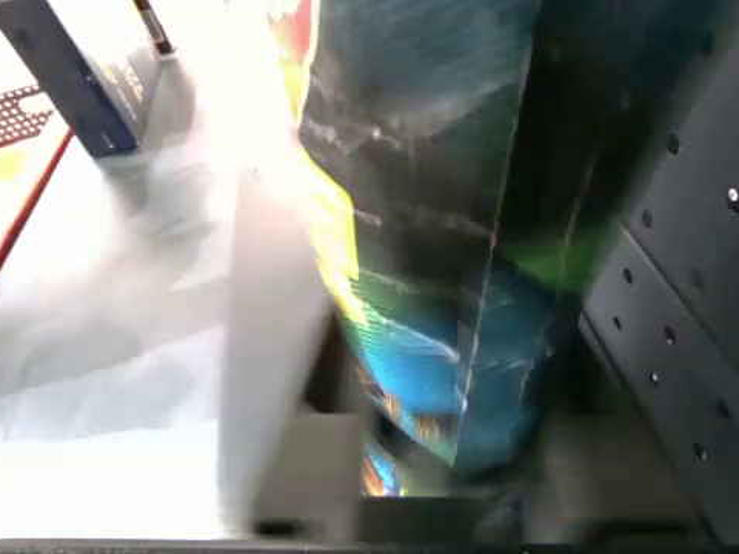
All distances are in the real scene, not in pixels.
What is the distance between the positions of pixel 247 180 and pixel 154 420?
0.159m

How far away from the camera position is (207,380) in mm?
215

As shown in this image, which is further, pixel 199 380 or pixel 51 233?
pixel 51 233

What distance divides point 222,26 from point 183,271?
1.197 feet

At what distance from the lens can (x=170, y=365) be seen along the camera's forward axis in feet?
0.737

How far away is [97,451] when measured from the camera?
20.3 centimetres

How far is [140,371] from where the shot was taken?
0.225m

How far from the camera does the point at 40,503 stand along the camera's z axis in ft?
0.634

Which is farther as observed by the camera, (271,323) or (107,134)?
(107,134)

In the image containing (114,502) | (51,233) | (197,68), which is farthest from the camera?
(197,68)

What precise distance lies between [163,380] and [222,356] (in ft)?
0.085

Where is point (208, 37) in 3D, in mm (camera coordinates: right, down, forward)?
(-159, -238, 506)

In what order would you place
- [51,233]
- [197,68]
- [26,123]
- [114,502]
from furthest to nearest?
[26,123], [197,68], [51,233], [114,502]

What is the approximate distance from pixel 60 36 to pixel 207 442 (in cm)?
27.5

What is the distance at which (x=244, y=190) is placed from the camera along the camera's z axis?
12.06 inches

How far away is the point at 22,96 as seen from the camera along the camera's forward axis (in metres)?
0.674

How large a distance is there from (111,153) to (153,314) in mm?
176

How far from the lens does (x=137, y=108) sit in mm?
386

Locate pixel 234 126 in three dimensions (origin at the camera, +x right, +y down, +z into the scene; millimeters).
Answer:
(-95, -107, 363)

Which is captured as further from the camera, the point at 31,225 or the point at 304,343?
the point at 31,225

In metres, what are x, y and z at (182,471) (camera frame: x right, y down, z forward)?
(-0.069, 0.072, 0.190)

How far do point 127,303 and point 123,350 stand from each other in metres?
0.030

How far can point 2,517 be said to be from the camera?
0.632 feet
